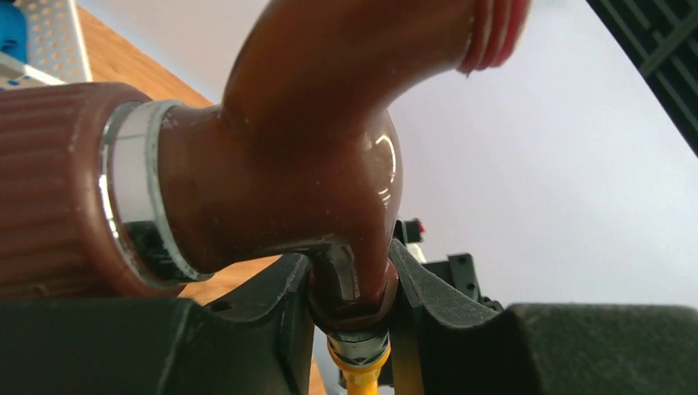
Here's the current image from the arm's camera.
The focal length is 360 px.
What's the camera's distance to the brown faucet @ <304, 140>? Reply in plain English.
Depth: 68 mm.

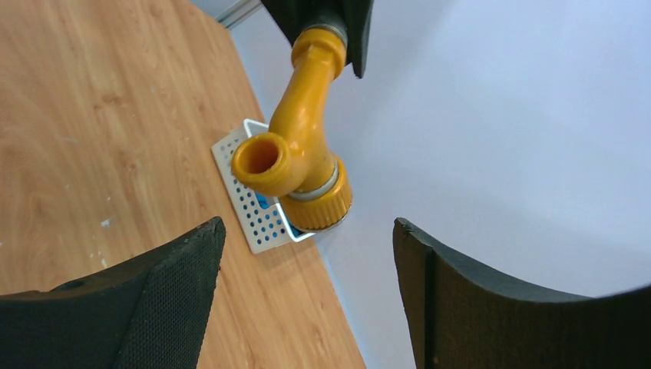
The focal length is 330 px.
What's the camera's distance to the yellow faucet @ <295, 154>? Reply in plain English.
Depth: 120 mm.

